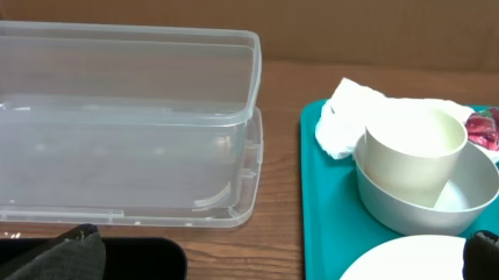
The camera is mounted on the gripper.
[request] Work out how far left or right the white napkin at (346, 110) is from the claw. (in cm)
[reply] I'd say 6.8 cm right.
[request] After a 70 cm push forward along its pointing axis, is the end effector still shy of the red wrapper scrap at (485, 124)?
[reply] No.
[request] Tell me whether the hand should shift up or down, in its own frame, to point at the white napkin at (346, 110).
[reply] Move the gripper down.
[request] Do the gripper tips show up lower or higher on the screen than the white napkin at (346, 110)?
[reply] The gripper tips are lower in the image.
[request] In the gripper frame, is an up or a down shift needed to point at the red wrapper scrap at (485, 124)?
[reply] Move down.
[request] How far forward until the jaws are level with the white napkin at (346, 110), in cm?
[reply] That'd be 31.7 cm.
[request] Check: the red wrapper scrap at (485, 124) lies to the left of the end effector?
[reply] No.
